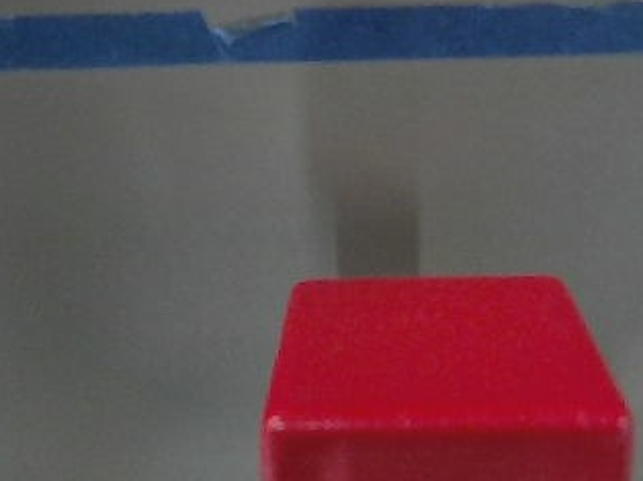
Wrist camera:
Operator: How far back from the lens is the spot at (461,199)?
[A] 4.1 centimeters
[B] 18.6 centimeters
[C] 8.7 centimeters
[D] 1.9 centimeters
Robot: B
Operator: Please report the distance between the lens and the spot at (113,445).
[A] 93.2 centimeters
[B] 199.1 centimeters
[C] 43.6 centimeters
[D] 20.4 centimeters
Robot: D
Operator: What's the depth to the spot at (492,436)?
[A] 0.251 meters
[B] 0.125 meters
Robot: B
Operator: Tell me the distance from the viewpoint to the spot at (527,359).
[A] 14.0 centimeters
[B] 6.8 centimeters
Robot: A
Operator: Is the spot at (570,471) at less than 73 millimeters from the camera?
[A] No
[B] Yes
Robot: A
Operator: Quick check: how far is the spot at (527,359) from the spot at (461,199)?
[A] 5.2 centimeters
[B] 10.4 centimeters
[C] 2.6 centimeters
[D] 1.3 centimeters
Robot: A
